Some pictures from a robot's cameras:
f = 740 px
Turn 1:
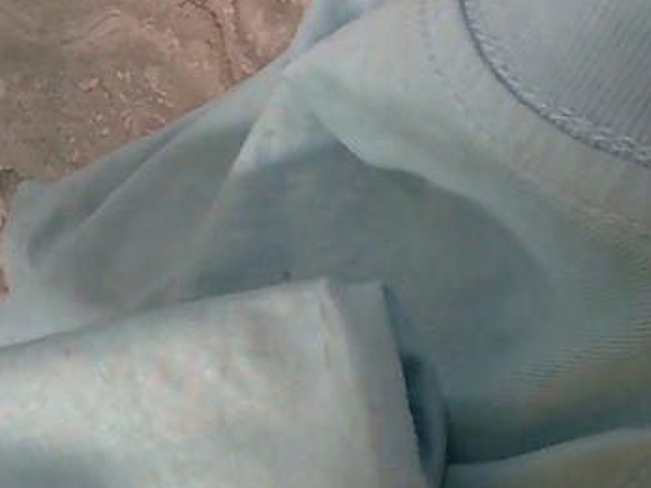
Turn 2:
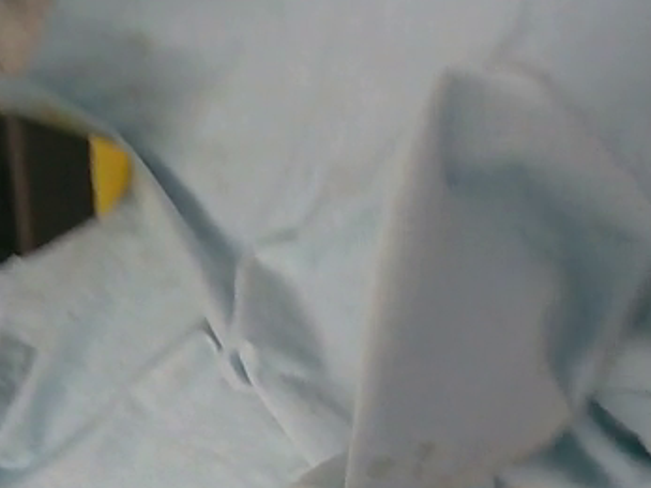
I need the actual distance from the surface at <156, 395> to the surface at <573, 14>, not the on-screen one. about 24.0 centimeters
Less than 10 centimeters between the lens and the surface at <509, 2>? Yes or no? no
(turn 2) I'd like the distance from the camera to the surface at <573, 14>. about 29.2 centimeters
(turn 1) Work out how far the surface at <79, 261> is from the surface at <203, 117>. about 7.0 centimeters
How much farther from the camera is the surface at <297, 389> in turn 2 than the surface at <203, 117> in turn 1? 7.4 centimeters
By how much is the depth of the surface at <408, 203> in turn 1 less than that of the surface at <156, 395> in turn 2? 18.2 centimeters
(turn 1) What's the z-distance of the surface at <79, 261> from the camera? about 25.4 centimeters
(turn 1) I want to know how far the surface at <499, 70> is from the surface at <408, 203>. about 5.6 centimeters
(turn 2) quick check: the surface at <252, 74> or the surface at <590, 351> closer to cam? the surface at <590, 351>
